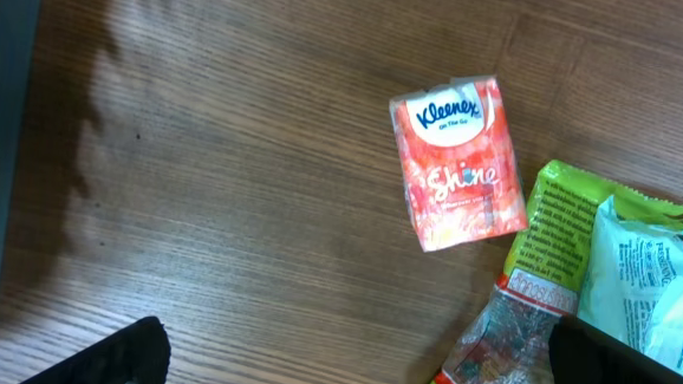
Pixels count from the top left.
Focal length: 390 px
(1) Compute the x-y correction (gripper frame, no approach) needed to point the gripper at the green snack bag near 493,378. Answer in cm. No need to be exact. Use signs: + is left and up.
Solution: (-7, -11)
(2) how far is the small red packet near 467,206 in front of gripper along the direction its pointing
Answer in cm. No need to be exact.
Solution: 9
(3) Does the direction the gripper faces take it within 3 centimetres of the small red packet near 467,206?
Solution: no
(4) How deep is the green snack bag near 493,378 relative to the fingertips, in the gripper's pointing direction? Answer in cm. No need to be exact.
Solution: 8
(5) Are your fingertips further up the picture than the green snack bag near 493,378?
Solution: yes
